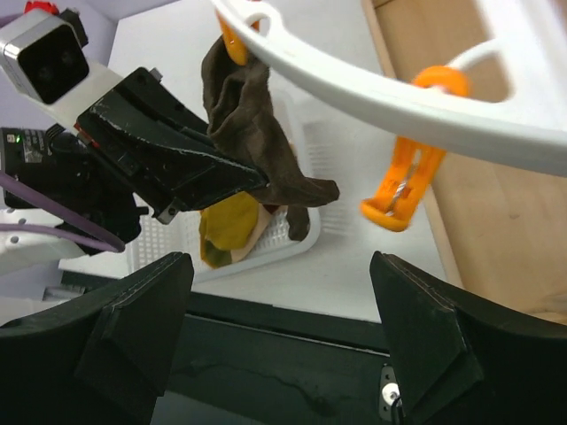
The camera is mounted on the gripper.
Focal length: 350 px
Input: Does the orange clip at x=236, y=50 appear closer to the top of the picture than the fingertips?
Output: Yes.
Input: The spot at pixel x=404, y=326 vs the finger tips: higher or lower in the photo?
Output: In the photo, the spot at pixel x=404, y=326 appears lower than the finger tips.
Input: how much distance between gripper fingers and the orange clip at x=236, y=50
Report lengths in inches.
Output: That's about 4.0 in.
